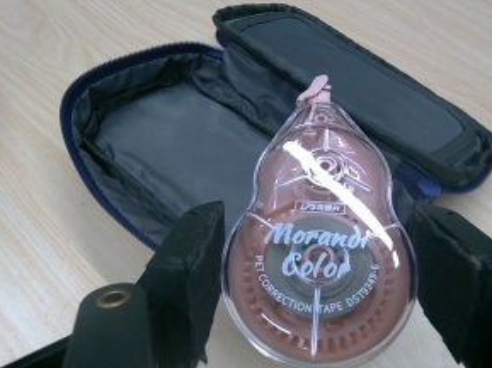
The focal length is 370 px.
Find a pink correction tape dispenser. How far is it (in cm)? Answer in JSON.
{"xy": [319, 275], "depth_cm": 8.5}
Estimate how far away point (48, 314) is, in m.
0.201
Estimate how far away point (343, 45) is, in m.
0.283
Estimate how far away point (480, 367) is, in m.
0.075
